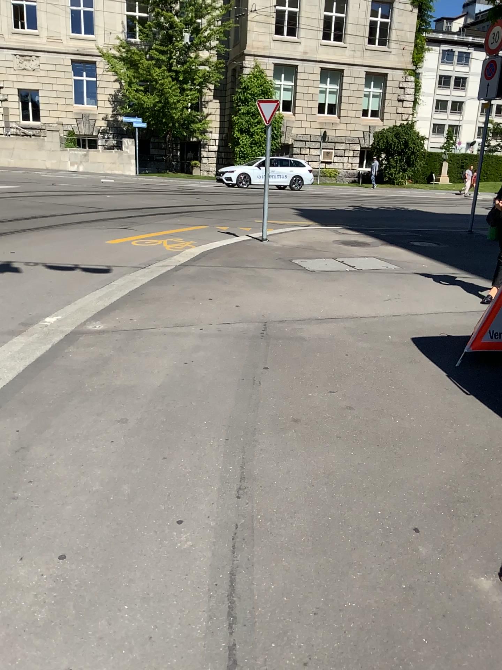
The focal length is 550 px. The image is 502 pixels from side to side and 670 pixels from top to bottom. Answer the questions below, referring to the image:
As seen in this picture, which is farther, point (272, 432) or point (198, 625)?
point (272, 432)

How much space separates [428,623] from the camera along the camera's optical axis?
5.88ft

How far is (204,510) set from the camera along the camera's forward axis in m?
2.29

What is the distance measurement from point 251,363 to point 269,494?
1487 millimetres

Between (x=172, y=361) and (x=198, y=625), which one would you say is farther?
(x=172, y=361)

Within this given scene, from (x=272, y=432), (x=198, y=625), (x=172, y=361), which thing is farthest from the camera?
(x=172, y=361)

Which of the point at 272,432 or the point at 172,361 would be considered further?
the point at 172,361

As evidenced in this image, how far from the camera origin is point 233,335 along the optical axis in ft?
14.3

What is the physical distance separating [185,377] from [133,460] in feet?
3.37

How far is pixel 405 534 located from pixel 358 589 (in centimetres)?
38

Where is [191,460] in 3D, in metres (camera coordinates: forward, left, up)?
(2.65, 0.29, -0.61)

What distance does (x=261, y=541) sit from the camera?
7.00ft

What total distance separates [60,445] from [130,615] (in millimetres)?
1193

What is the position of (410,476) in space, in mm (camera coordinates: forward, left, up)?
(2590, -740, -669)

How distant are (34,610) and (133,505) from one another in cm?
59

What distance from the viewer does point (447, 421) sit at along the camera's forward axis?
3.18 m

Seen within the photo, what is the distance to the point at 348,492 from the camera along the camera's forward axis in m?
2.45

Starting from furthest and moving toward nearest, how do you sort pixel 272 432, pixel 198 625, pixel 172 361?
pixel 172 361 > pixel 272 432 > pixel 198 625

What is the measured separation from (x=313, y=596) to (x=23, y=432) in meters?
1.77

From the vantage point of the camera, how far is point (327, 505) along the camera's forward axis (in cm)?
236

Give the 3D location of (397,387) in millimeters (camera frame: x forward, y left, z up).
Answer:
(3576, -938, -350)

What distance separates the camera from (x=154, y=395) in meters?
3.33

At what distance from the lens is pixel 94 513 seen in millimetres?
2246
